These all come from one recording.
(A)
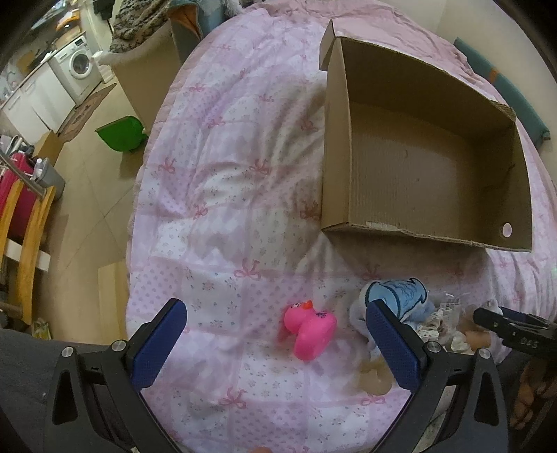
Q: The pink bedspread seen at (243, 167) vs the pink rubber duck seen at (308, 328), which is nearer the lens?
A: The pink rubber duck.
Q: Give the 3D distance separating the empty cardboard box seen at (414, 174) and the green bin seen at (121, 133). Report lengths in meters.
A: 1.120 metres.
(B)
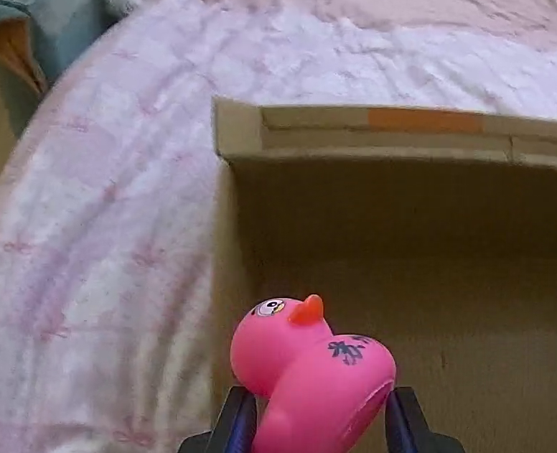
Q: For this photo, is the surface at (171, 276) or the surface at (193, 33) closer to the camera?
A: The surface at (171, 276).
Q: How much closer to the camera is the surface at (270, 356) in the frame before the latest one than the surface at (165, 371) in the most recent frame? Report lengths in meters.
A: 0.087 metres.
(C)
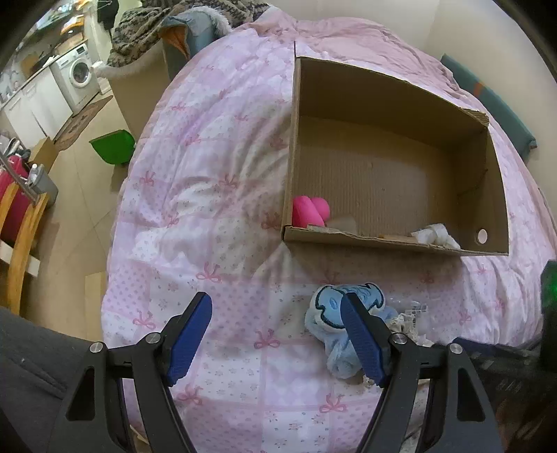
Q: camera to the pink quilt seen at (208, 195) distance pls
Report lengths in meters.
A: 0.252 metres.
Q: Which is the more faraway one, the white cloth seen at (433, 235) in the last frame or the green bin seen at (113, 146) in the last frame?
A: The green bin.
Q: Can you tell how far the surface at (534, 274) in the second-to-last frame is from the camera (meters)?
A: 0.253 metres.
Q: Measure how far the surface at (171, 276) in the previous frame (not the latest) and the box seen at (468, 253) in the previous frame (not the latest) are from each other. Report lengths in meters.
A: 0.205 metres.
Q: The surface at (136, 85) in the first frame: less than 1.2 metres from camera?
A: Yes.
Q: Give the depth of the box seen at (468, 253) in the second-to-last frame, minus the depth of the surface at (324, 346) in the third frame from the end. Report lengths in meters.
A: 0.089 metres.
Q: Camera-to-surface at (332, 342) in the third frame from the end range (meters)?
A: 0.179 metres.
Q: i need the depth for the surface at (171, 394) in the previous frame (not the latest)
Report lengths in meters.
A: 0.253 metres.
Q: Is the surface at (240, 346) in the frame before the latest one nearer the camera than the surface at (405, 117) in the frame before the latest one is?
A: Yes.
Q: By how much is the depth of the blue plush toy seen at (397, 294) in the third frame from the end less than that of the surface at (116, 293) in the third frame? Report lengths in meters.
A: 0.032 metres.
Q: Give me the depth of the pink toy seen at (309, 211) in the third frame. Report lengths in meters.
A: 0.205 metres.
